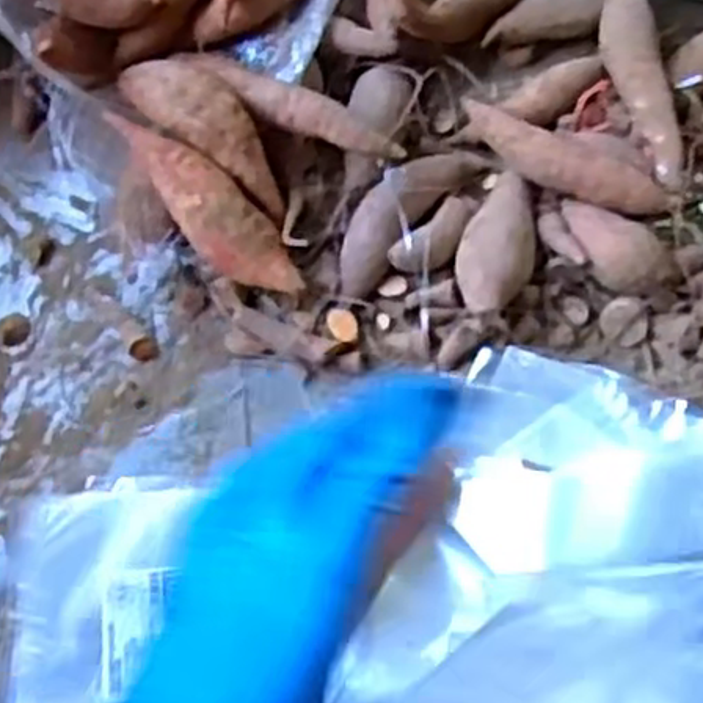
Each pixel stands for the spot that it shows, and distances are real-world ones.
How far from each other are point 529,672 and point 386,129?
32.4cm

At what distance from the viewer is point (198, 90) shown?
0.54 m

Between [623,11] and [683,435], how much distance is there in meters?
0.25

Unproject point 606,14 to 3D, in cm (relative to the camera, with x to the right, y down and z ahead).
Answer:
(14.5, -19.3, 60.6)

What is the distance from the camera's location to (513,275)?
55.7cm

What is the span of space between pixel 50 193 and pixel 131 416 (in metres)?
0.15

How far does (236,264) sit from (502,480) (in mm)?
173

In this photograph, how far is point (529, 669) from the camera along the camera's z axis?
35.1 centimetres

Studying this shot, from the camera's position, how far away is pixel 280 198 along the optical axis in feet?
1.86

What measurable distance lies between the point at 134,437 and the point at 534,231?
0.785 feet

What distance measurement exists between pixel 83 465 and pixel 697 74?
402 mm

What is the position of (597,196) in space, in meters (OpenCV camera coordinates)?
(0.132, -0.084, 0.573)

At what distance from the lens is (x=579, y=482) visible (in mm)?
520

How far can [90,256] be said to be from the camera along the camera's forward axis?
0.59m

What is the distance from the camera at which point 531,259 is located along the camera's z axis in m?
0.56

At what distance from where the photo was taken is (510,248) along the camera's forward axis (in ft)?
1.82

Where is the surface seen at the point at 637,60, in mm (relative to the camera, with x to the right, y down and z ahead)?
(161, -164, 597)

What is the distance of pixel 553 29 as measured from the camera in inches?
24.20
